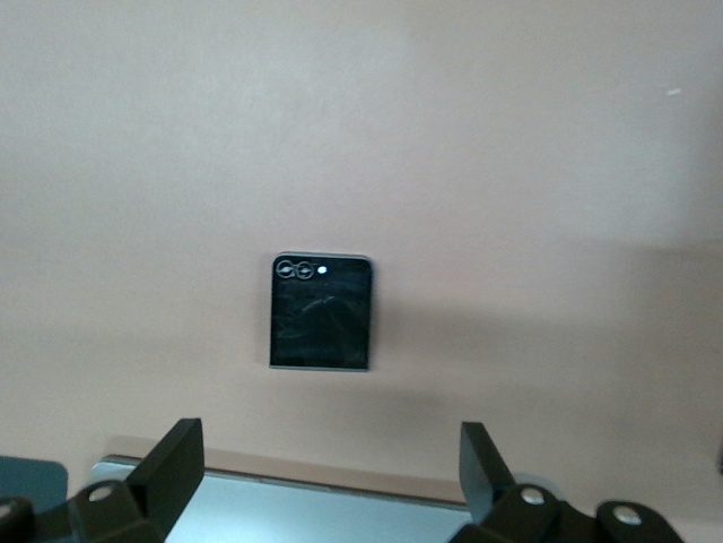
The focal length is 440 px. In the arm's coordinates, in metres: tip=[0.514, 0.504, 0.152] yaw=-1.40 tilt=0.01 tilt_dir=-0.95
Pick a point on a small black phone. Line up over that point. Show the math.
Small black phone: pixel (321, 312)
Going straight down, the gripper lands at: (344, 332)
Gap right in the picture ≈ -0.016 m
Gap up in the picture ≈ 0.015 m
Picture right, in the arm's axes = (cos(yaw), sin(yaw)) = (cos(-1.40), sin(-1.40)) = (0.170, -0.985)
Picture up, in the arm's axes = (-sin(yaw), cos(yaw)) = (0.985, 0.170)
Move = gap right × picture right + gap up × picture up = -0.016 × (0.170, -0.985) + 0.015 × (0.985, 0.170) = (0.012, 0.018) m
Goal = tip + move = (0.514, 0.504) + (0.012, 0.018) = (0.526, 0.522) m
Length of the move = √(0.012² + 0.018²) = 0.022 m
Lined up already (within 0.02 m)? 0.022 ≥ 0.02, so no
